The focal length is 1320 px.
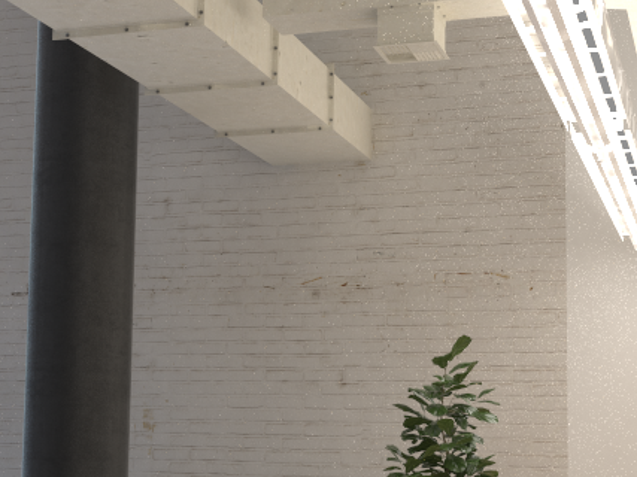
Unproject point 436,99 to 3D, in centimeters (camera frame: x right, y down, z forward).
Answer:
(66, -78, 749)

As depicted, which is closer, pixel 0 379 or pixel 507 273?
pixel 507 273

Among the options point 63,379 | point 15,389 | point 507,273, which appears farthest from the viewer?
point 15,389

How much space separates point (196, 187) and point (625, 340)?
2.62 meters

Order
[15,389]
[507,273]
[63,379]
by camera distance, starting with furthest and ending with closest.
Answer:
[15,389] → [507,273] → [63,379]

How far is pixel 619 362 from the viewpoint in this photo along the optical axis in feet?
22.9

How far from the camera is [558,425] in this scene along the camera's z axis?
23.0 feet

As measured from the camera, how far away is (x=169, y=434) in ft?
25.1

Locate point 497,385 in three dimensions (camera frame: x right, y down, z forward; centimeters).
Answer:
(96, 79, 715)

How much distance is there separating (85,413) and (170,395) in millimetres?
1390

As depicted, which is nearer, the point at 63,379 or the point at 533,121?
the point at 63,379

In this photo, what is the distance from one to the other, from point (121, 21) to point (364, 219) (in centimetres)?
272

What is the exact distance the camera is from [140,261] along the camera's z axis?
25.8 feet

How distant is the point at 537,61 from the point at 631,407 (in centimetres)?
361

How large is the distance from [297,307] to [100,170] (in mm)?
1580

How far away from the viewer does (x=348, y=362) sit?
7.41 m

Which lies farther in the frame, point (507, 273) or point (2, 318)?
point (2, 318)

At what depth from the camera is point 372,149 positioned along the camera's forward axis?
7.55 meters

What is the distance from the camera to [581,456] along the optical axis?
6.96 metres

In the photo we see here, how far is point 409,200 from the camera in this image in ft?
24.4

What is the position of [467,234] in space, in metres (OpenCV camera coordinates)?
(0.82, -0.02, 7.32)

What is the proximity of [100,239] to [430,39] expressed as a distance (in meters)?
2.16

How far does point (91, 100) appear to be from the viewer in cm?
655
